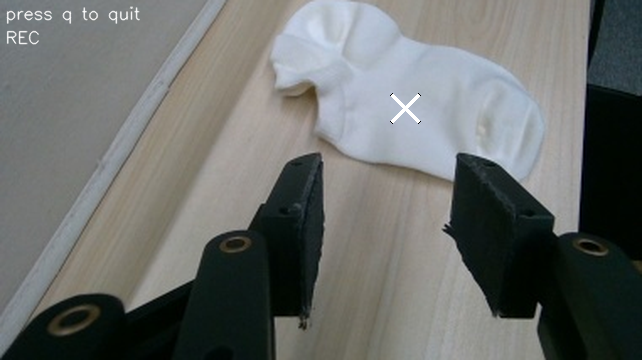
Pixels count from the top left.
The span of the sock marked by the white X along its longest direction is 15.3cm.
